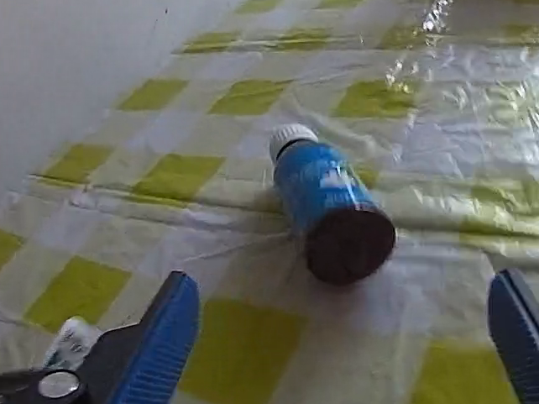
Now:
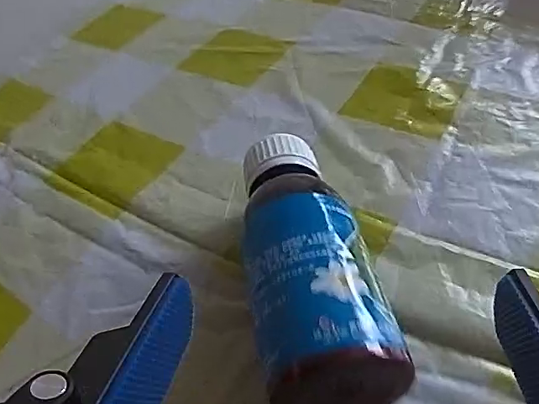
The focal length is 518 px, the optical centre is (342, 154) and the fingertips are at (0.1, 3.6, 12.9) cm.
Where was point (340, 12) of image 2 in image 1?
[323, 53]
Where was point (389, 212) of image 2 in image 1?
[374, 165]
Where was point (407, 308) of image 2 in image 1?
[394, 213]
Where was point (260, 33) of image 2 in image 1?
[265, 79]
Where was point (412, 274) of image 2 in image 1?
[394, 195]
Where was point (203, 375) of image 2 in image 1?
[262, 277]
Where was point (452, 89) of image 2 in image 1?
[411, 86]
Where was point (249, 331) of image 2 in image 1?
[292, 243]
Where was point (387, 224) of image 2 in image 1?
[373, 173]
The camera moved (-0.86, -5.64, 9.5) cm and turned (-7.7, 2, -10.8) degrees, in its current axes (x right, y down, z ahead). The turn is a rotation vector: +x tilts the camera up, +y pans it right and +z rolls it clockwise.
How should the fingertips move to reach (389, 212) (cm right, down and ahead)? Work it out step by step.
Match in image 1: (374, 165)
Lens distortion: small
Corrected for the turn = (374, 165) rotated by (7.7, -2, 10.8) degrees = (360, 100)
Disparity in y = 100 - 212 = -112 px
Pixels from centre = 100 - 154 = -54 px
Depth = (focal length × move down - pixels from centre × move ahead) / disparity = (518 × (-5.64) - (-54) × 9.5) / (-112) = (-2921.52 - (-513)) / (-112) = -2408.52 / (-112) = 21.5 cm
Right of the camera = (x - centre x) × depth / focal length = (389 - 342) × 21.5 / 518 = 2.0 cm
Down from the camera = (y - centre y) × depth / focal length = (212 - 154) × 21.5 / 518 = 2.4 cm
From the fingertips = (right, down, depth) - fingertips = (2.0, 2.4, 21.5) - (0.1, 3.6, 12.9) = (1.9, -1.2, 8.6) cm
Between the fingers? no
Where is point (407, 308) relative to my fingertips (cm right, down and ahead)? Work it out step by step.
Match in image 1: (394, 213)
Lens distortion: small
Corrected for the turn = (394, 213) rotated by (7.7, -2, 10.8) degrees = (370, 150)
Disparity in y = 150 - 308 = -158 px
Pixels from centre = 150 - 154 = -4 px
Depth = (focal length × move down - pixels from centre × move ahead) / disparity = (518 × (-5.64) - (-4) × 9.5) / (-158) = (-2921.52 - (-38)) / (-158) = -2883.52 / (-158) = 18.3 cm
Right of the camera ≈ 2.4 cm
Down from the camera ≈ 5.6 cm
From the fingertips = (right, down, depth) - fingertips = (2.4, 5.6, 18.3) - (0.1, 3.6, 12.9) = (2.3, 2.0, 5.4) cm
Between the fingers? no
